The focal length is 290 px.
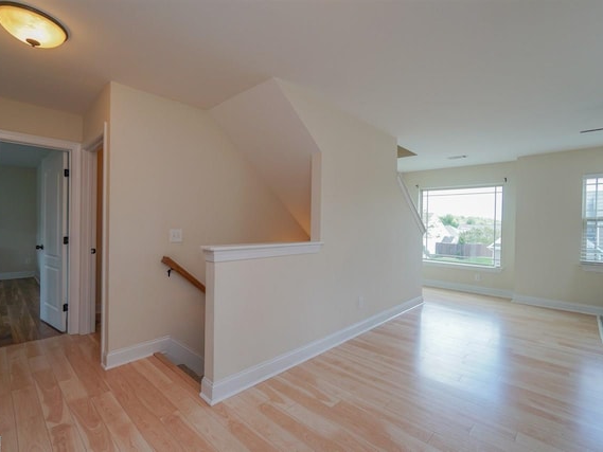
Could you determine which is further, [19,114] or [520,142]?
[520,142]

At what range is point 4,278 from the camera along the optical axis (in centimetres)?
576

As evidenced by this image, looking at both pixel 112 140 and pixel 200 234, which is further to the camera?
pixel 200 234

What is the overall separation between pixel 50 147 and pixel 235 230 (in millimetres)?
2053

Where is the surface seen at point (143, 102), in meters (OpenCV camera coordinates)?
(-1.42, -1.11, 2.54)

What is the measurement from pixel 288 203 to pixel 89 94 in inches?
91.6

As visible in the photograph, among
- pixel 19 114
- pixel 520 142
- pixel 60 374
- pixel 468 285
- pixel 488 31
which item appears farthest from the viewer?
pixel 468 285

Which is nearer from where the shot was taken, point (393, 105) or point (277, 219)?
point (393, 105)

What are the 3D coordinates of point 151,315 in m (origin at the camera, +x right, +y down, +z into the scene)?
(-1.39, 0.83, 2.62)

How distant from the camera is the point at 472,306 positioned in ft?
15.2

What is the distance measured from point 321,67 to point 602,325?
15.7ft

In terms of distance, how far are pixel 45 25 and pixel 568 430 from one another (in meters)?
3.97

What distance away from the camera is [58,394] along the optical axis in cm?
197

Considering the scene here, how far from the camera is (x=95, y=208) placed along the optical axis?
310 centimetres

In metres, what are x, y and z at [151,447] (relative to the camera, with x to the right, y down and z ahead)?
(-0.82, 1.21, 1.55)

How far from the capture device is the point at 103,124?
2.46m

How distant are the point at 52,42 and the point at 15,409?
7.68 ft

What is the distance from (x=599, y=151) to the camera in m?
4.41

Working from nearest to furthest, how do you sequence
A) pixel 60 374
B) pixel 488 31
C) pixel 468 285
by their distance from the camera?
pixel 488 31 → pixel 60 374 → pixel 468 285

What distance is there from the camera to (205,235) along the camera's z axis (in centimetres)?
303

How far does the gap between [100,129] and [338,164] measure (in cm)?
227

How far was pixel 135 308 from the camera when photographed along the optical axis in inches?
99.1

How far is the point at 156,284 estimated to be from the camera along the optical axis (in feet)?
8.71
